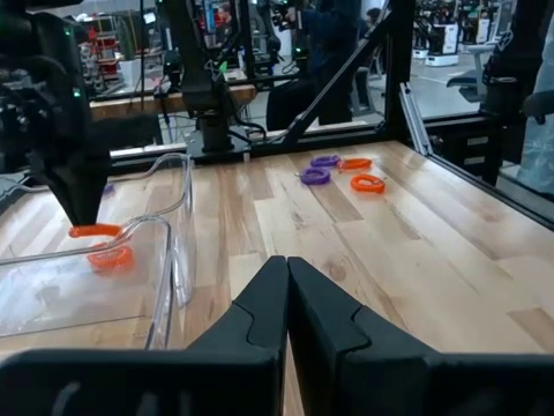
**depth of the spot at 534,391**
approx. 38mm

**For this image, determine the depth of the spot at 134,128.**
approx. 331mm

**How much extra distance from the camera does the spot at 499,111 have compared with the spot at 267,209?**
approx. 265mm

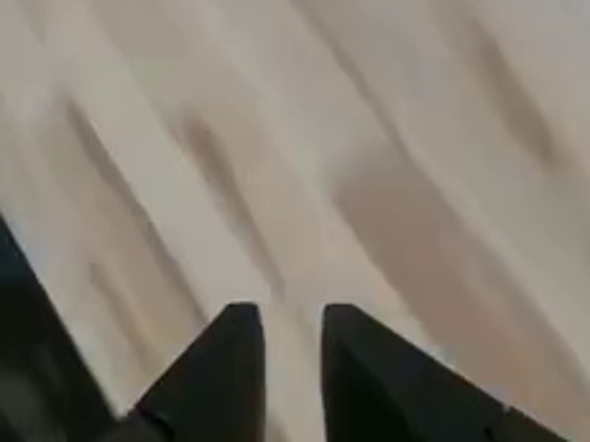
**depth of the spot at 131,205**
approx. 398mm

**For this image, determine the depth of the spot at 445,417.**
approx. 76mm

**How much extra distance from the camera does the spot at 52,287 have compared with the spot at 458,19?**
approx. 153mm

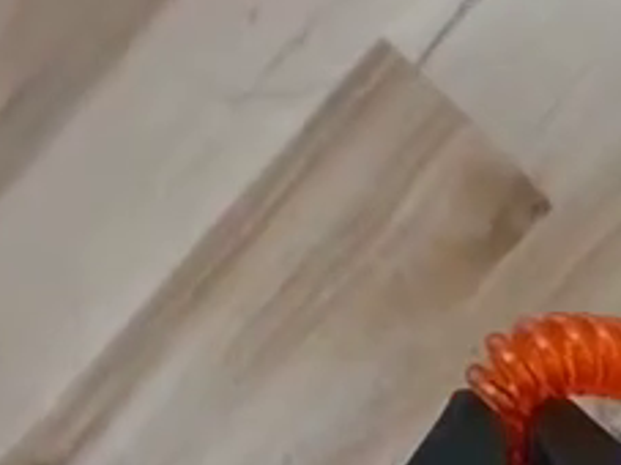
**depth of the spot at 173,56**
approx. 174mm

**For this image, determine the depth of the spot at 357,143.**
approx. 171mm

